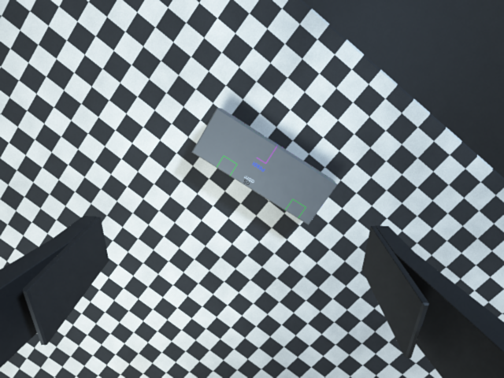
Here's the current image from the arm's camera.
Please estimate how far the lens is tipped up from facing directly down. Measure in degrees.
14 degrees
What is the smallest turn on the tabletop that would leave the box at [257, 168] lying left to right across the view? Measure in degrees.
32 degrees
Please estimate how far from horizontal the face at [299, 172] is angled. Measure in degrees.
0 degrees
